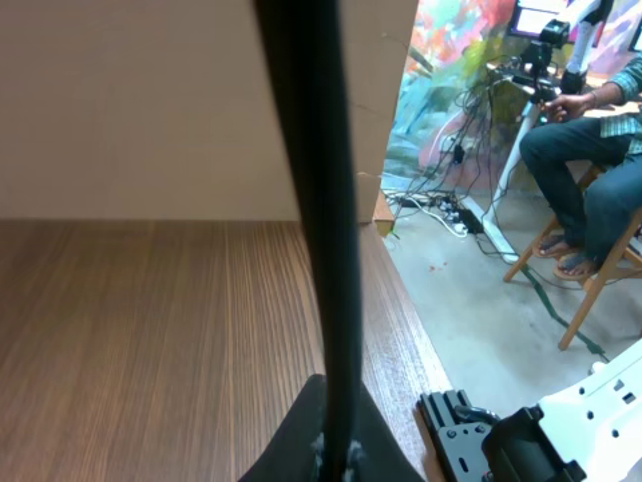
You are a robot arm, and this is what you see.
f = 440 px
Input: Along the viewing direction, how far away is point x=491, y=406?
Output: About 58.2 in.
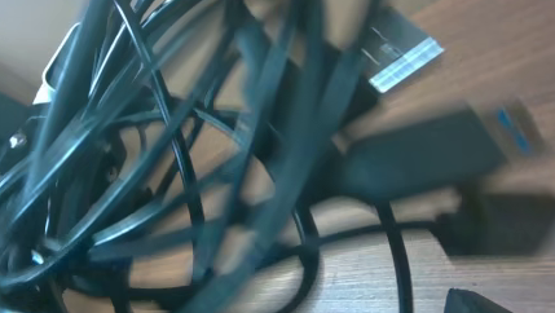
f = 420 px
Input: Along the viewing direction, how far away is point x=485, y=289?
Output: About 12.7 in.
